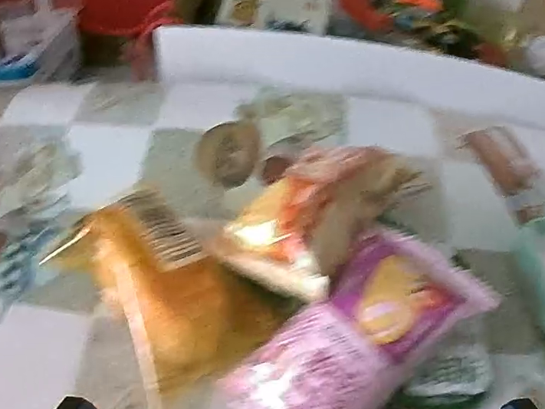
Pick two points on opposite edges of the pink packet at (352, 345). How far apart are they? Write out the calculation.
True size ≈ 4.6 cm
Edge pixels: (311, 305), (397, 388)
Size in pixels = √((397 − 311)² + (388 − 305)²) = 120 px
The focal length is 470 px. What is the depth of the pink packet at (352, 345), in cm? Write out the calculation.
Distance from the camera = focal length × true size ÷ size in pixels = 470 × 4.6 ÷ 120 = 18.0 cm
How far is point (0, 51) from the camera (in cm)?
33.6
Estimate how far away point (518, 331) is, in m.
0.23
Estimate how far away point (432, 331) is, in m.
0.17
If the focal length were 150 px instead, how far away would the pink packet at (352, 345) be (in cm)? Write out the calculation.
Distance from the camera = focal length × true size ÷ size in pixels = 150 × 4.6 ÷ 120 = 5.8 cm
